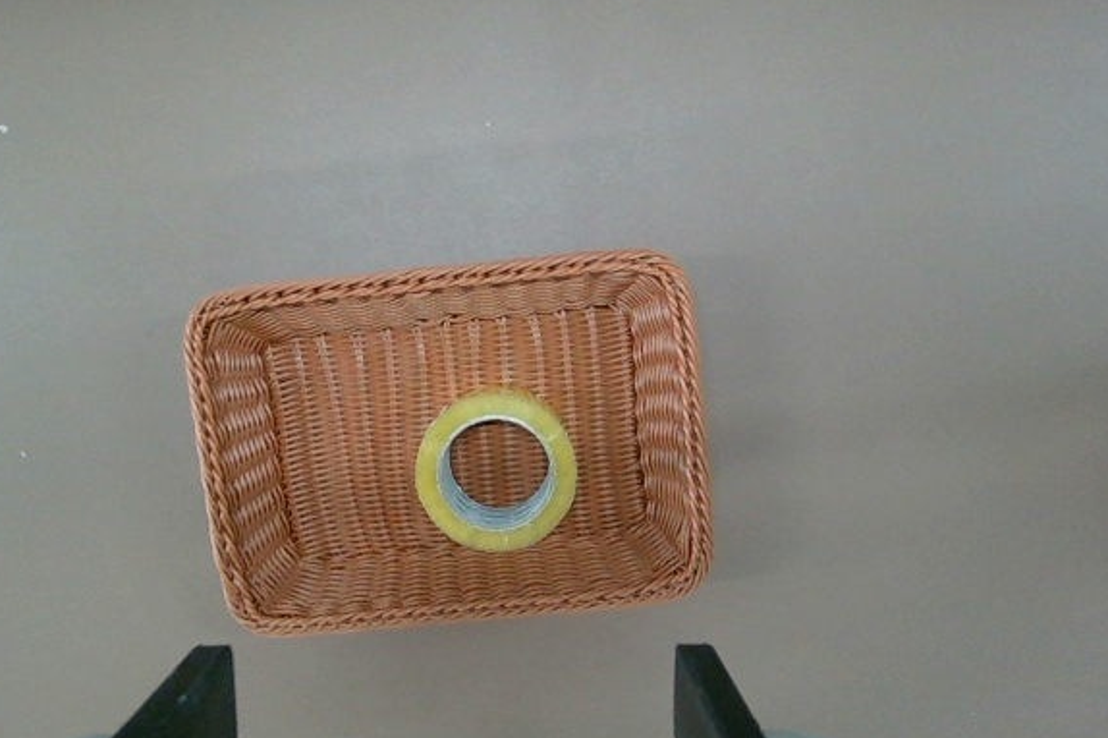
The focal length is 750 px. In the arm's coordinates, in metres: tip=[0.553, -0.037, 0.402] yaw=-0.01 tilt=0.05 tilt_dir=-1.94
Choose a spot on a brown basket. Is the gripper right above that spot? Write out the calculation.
Brown basket: pixel (319, 379)
Spot straight below the gripper: (497, 404)
Offset right in the picture ≈ -0.135 m
Offset up in the picture ≈ 0.012 m
Picture right, in the arm's axes = (cos(yaw), sin(yaw)) = (cos(-0.01), sin(-0.01)) = (1.000, -0.010)
Picture up, in the arm's axes = (-sin(yaw), cos(yaw)) = (0.010, 1.000)
Move = offset right × picture right + offset up × picture up = -0.135 × (1.000, -0.010) + 0.012 × (0.010, 1.000) = (-0.135, 0.013) m
Goal = tip + move = (0.553, -0.037) + (-0.135, 0.013) = (0.418, -0.024) m
Length of the move = √((-0.135)² + 0.013²) = 0.136 m
Lined up (within 0.02 m)? 0.136 ≥ 0.02, so no
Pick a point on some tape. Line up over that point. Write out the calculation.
Tape: pixel (483, 526)
Spot straight below the gripper: (497, 404)
Offset right in the picture ≈ -0.012 m
Offset up in the picture ≈ -0.086 m
Picture right, in the arm's axes = (cos(yaw), sin(yaw)) = (cos(-0.01), sin(-0.01)) = (1.000, -0.010)
Picture up, in the arm's axes = (-sin(yaw), cos(yaw)) = (0.010, 1.000)
Move = offset right × picture right + offset up × picture up = -0.012 × (1.000, -0.010) + (-0.086) × (0.010, 1.000) = (-0.013, -0.086) m
Goal = tip + move = (0.553, -0.037) + (-0.013, -0.086) = (0.540, -0.123) m
Length of the move = √((-0.013)² + (-0.086)²) = 0.087 m
Lined up before moving (within 0.02 m)? 0.087 ≥ 0.02, so no
